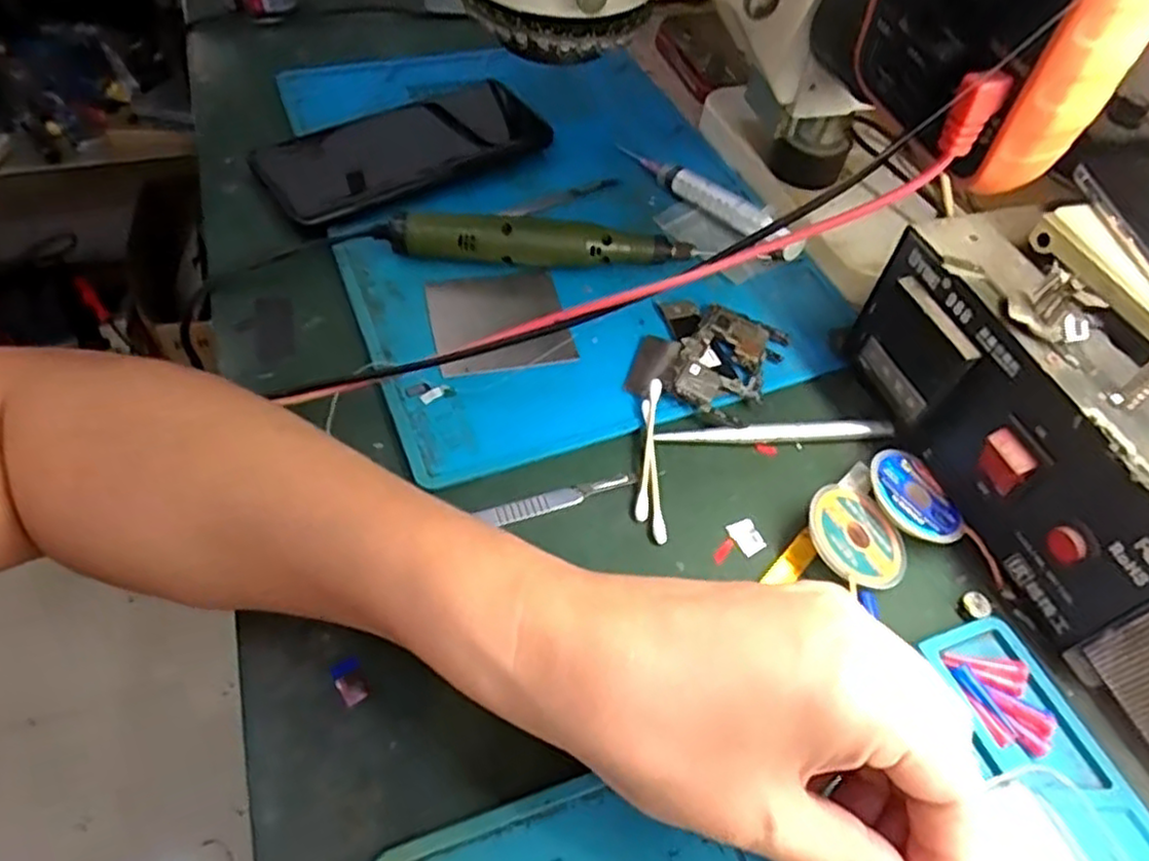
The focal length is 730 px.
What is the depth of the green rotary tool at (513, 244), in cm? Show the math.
Edges: (372, 236), (692, 246)
Physical size across the line of sight ~ 17.0 cm
Apparent size = sqrt((692 - 372)**2 + (246 - 236)**2) = 320 px
Distance from the camera = focal length * physical size / apparent size = 730 * 17.0 / 320 = 38.8 cm
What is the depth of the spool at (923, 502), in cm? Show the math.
Edges: (881, 450), (948, 544)
Physical size across the line of sight ~ 5.0 cm
Apparent size = sqrt((948 - 881)**2 + (544 - 450)**2) = 115 px
Distance from the camera = focal length * physical size / apparent size = 730 * 5.0 / 115 = 31.7 cm
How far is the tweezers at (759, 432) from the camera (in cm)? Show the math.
Edges: (653, 440), (893, 429)
Physical size across the line of sight ~ 11.1 cm
Apparent size = sqrt((893 - 653)**2 + (440 - 429)**2) = 240 px
Distance from the camera = focal length * physical size / apparent size = 730 * 11.1 / 240 = 33.8 cm
